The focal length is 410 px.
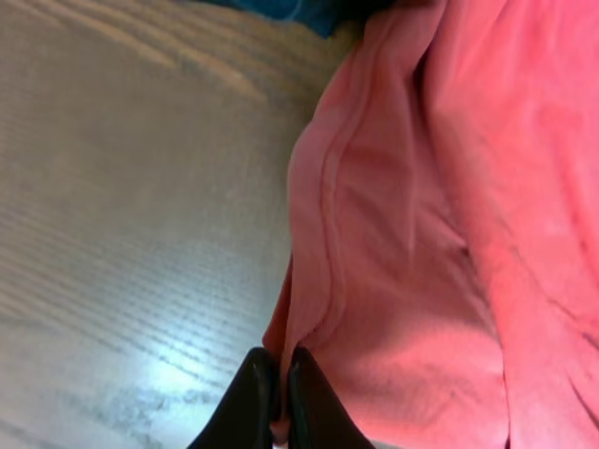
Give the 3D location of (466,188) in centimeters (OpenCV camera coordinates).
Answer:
(10.1, -2.2, 25.0)

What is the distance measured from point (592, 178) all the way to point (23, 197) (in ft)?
1.19

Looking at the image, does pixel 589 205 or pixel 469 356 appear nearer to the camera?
pixel 469 356

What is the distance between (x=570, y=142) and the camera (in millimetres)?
265

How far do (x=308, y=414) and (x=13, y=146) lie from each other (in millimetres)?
269

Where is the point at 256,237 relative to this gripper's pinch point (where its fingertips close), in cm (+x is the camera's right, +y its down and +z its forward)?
(-2.2, -2.5, 16.2)

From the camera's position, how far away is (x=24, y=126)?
24.5 centimetres

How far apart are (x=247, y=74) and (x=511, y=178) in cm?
17.8

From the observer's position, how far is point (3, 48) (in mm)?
244

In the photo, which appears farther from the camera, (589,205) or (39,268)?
(589,205)

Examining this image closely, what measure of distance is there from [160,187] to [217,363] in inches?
4.63

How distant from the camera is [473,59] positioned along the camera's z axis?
0.24m

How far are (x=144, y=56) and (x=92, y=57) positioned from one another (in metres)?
0.03

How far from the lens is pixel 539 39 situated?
0.25 m

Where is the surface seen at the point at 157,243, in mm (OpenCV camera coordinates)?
(-90, 12, 253)

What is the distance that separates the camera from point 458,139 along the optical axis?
245 mm

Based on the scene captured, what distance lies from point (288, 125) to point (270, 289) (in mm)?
106

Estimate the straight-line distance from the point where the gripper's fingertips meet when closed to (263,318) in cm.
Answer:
16.7

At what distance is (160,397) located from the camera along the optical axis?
252 millimetres

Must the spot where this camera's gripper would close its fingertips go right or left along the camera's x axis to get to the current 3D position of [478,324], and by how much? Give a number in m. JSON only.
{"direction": "right", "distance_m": 0.111}

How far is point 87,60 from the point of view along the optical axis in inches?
9.79

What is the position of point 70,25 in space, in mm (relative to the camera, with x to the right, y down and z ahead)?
(-145, -126, 248)

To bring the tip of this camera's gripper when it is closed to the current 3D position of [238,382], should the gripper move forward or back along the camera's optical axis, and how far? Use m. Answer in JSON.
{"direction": "back", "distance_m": 0.022}

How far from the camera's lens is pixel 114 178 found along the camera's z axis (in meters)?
0.25
